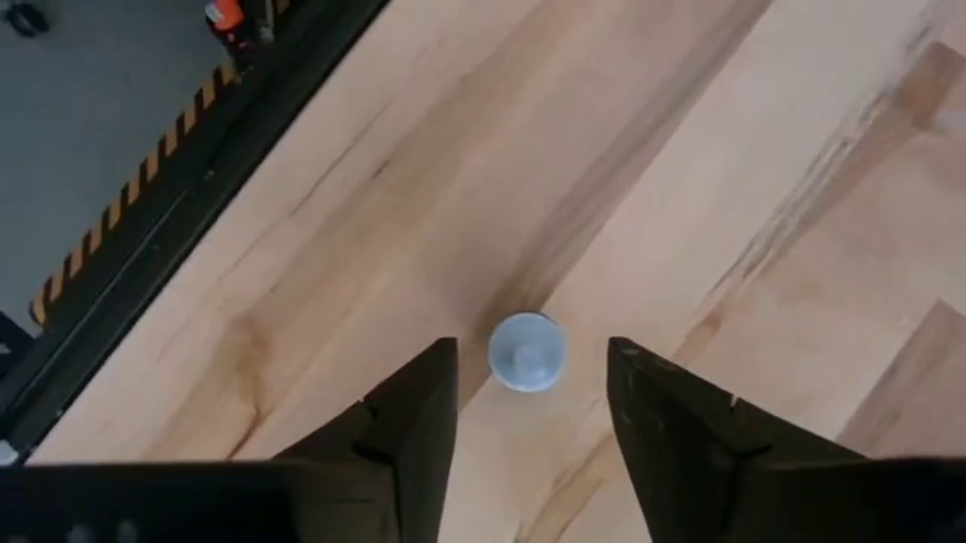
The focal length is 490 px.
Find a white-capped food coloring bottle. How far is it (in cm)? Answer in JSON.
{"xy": [526, 352], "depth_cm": 10.7}
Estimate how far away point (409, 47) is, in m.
0.16
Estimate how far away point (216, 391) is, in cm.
15.2
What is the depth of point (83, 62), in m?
1.09
